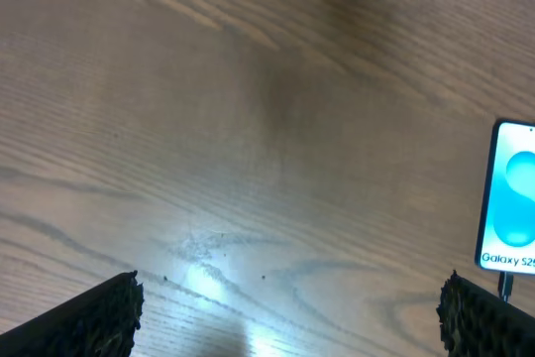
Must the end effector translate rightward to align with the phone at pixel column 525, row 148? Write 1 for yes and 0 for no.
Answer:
1
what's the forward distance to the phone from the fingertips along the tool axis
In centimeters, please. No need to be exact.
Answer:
25 cm ahead.
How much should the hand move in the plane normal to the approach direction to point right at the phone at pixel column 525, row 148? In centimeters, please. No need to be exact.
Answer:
Shift 24 cm right and 5 cm down.
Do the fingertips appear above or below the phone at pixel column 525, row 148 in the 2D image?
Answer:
In the 2D image, the fingertips are below the phone at pixel column 525, row 148.
